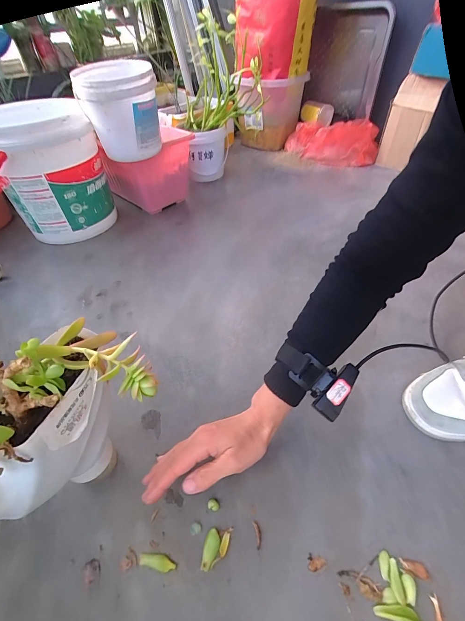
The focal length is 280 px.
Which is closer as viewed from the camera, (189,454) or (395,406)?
(189,454)

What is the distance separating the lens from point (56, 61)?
0.838 meters

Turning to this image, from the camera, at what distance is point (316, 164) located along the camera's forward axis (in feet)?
3.274

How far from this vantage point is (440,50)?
725 mm

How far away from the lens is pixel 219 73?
944 millimetres

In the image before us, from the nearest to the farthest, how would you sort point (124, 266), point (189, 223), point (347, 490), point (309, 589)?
1. point (309, 589)
2. point (347, 490)
3. point (124, 266)
4. point (189, 223)

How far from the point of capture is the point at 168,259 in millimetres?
664

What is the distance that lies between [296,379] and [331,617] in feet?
0.709

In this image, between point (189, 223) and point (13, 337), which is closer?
point (13, 337)

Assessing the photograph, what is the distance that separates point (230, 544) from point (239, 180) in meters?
0.965

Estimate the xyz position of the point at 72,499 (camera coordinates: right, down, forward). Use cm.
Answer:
(-19.2, 22.6, 34.1)

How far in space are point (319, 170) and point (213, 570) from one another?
1065 mm

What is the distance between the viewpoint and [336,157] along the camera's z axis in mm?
983

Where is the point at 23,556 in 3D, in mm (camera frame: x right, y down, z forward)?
(-227, 267, 309)

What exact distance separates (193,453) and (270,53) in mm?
1206

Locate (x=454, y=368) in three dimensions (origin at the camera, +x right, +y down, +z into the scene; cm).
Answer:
(30.3, 7.9, 38.8)

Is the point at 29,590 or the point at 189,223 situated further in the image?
the point at 189,223

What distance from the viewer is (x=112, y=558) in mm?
302

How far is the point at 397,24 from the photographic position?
869 mm

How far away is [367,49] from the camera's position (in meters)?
0.963

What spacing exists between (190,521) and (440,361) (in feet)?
1.339

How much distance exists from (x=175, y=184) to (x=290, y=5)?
0.715 meters

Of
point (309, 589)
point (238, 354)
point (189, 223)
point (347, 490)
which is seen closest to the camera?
point (309, 589)
